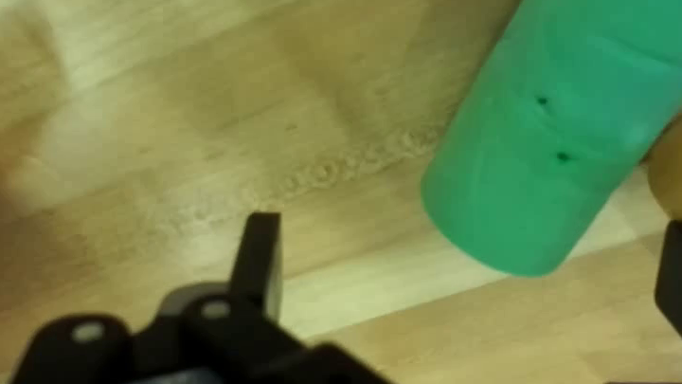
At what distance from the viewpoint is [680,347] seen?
8.93 inches

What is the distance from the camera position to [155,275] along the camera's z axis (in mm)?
205

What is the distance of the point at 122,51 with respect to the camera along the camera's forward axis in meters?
0.16

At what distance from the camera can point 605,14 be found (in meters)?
0.12

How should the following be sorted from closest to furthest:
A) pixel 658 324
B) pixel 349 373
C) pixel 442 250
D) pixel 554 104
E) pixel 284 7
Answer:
pixel 349 373 → pixel 554 104 → pixel 284 7 → pixel 442 250 → pixel 658 324

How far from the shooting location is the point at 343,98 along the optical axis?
0.549 ft

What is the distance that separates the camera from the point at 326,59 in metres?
0.16

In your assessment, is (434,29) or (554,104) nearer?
(554,104)

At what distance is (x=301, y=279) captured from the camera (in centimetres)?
20.6

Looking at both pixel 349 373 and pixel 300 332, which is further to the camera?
pixel 300 332

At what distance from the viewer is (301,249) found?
19.8cm

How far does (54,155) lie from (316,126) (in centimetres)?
6.8

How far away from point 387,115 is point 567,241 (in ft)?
0.17

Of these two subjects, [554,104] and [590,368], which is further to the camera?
[590,368]

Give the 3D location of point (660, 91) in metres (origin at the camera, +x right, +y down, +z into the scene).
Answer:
(0.058, -0.018, 0.125)

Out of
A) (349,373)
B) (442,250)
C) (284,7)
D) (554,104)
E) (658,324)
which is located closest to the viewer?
(349,373)

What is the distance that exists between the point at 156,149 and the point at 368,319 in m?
0.09

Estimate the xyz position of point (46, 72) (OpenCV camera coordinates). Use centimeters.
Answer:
(-6.9, -2.8, 16.3)

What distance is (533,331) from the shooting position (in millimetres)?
222

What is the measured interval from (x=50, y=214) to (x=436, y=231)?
10.6cm

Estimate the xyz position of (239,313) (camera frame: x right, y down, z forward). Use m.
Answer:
(-0.017, 0.020, 0.114)

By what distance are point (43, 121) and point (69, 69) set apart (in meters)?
0.02

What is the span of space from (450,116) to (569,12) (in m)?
0.05
